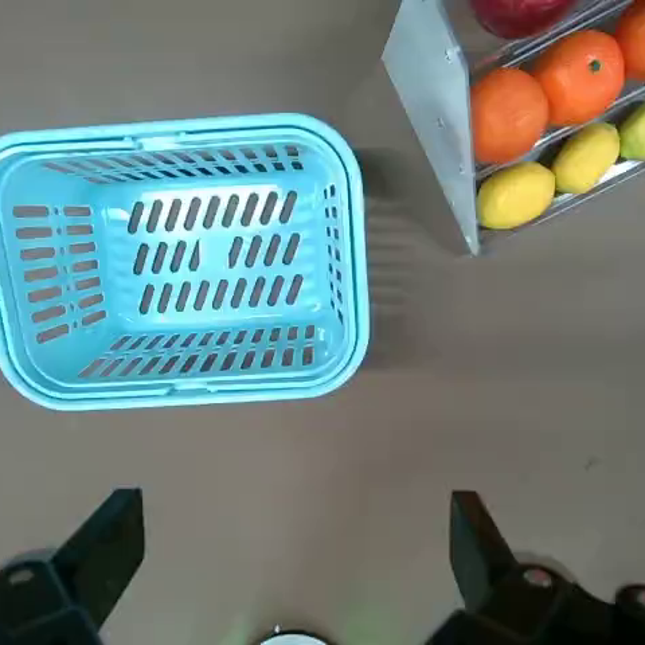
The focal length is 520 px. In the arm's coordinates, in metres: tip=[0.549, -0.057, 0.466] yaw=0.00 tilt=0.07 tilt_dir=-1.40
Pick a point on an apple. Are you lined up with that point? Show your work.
Apple: at (500, 23)
Where the gripper would land: (322, 298)
Gap right in the picture ≈ 0.122 m
Gap up in the picture ≈ 0.211 m
Picture right, in the arm's axes = (cos(yaw), sin(yaw)) = (cos(0.00), sin(0.00)) = (1.000, 0.000)
Picture up, in the arm's axes = (-sin(yaw), cos(yaw)) = (0.000, 1.000)
Move = gap right × picture right + gap up × picture up = 0.122 × (1.000, 0.000) + 0.211 × (0.000, 1.000) = (0.122, 0.211) m
New position = tip + move = (0.549, -0.057) + (0.122, 0.211) = (0.671, 0.154) m
Length of the move = √(0.122² + 0.211²) = 0.244 m
Lined up (within 0.02 m)? 0.244 ≥ 0.02, so no
